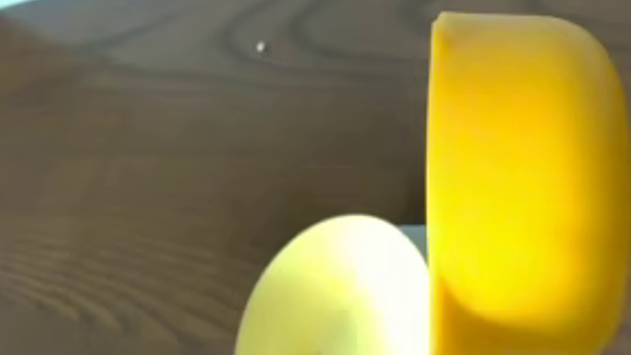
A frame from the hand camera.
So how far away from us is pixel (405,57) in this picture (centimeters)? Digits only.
47.8
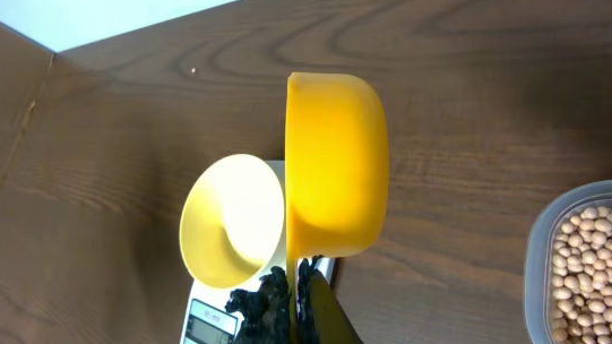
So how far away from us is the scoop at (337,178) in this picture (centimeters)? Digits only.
9.1
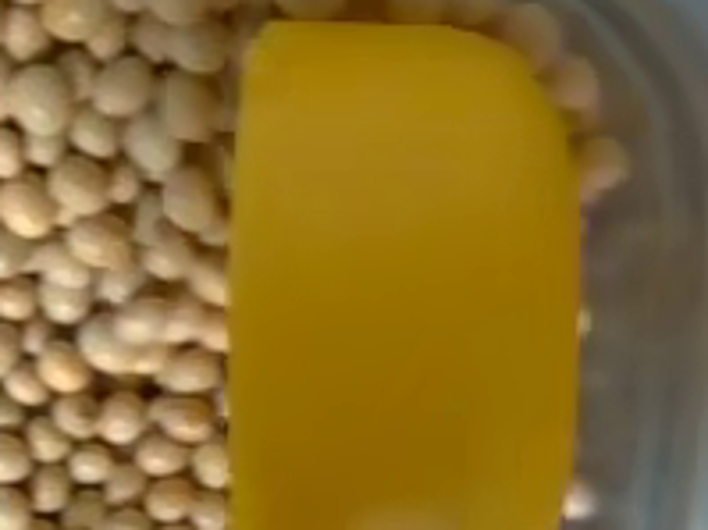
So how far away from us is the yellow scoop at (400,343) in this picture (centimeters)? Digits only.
9.9
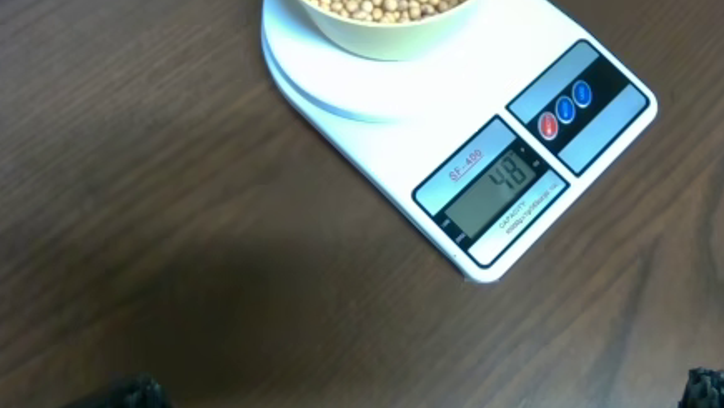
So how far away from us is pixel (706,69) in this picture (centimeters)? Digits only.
31.1
